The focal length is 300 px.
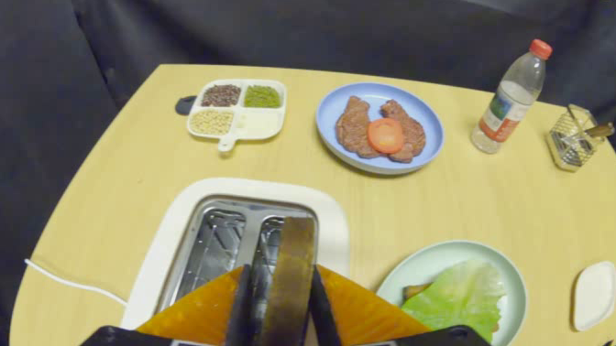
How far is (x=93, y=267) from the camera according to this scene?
27.0 centimetres

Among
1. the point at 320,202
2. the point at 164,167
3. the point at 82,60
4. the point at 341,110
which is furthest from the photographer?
the point at 82,60

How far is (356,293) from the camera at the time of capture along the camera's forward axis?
0.378 ft

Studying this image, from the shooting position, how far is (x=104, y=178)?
1.192 feet

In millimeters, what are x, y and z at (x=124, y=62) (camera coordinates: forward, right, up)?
(619, -487, 325)

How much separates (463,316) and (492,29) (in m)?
0.712

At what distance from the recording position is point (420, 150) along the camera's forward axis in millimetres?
424

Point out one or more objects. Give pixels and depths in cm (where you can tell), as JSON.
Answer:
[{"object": "leafy greens", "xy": [460, 296], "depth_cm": 26.2}, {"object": "water bottle", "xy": [512, 99]}, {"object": "small white dish", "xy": [593, 296]}, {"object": "small wire holder", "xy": [575, 138]}, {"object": "pale green plate", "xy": [423, 261], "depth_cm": 30.9}, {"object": "white toaster", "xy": [167, 235], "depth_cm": 17.0}]

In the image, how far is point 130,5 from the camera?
48.7 cm

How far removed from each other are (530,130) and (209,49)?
776 mm

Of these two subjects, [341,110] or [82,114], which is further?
[82,114]

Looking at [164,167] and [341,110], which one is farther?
[341,110]

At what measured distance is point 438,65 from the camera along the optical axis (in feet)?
2.144

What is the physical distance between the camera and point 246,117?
1.482 feet

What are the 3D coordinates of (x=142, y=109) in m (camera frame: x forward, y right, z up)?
(0.477, -0.308, 0.130)

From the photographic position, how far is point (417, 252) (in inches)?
11.98

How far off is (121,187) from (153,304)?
11.37 inches

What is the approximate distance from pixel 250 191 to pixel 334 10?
0.567 meters
